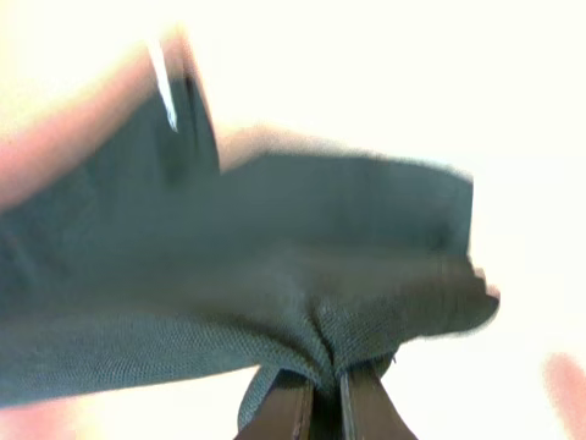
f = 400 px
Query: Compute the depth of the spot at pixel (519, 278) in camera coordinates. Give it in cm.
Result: Approximately 33.5 cm.
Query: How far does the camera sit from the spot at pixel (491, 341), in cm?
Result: Approximately 34.4 cm.
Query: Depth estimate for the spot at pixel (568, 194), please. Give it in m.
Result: Approximately 0.321 m.
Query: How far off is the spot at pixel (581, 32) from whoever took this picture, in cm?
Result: Approximately 31.7 cm.
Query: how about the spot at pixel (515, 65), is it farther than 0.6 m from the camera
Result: No.
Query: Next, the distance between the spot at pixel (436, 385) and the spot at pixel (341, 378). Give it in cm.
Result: Approximately 34.0 cm.
